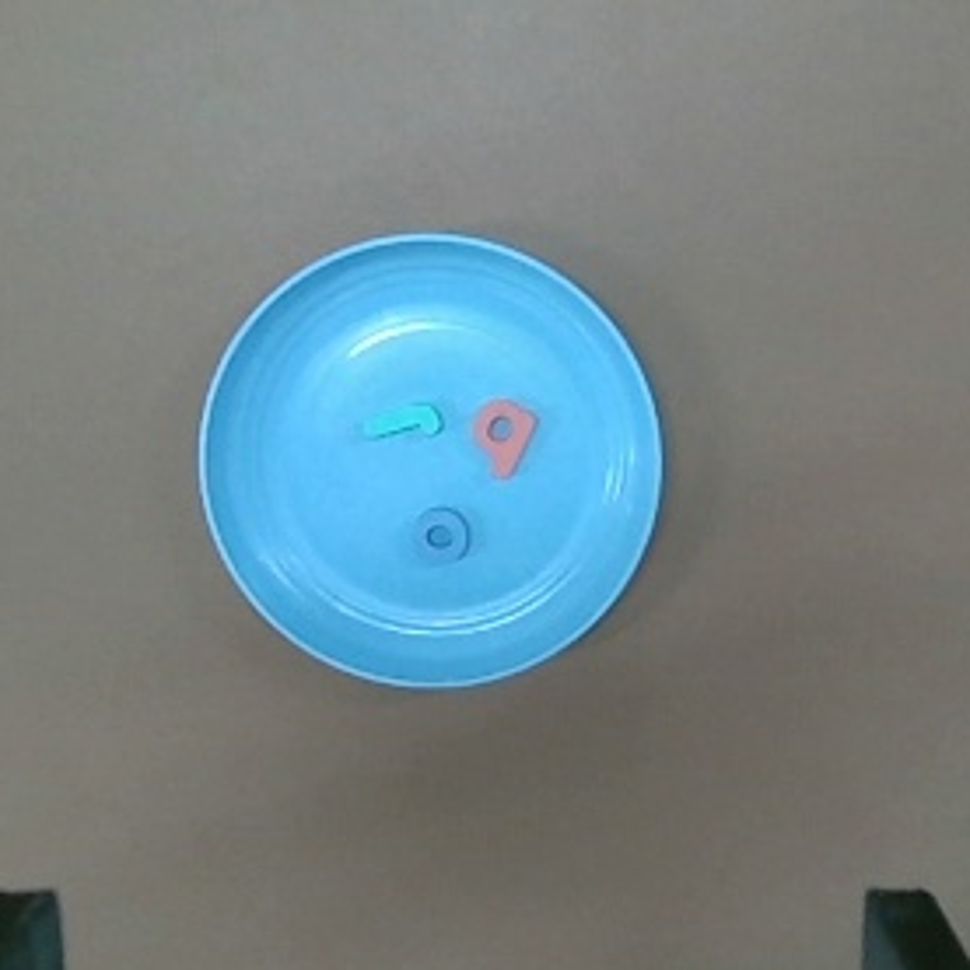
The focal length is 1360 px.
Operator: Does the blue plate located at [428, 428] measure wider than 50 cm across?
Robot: nope
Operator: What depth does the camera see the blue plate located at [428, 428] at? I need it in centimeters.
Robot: 59.5 cm
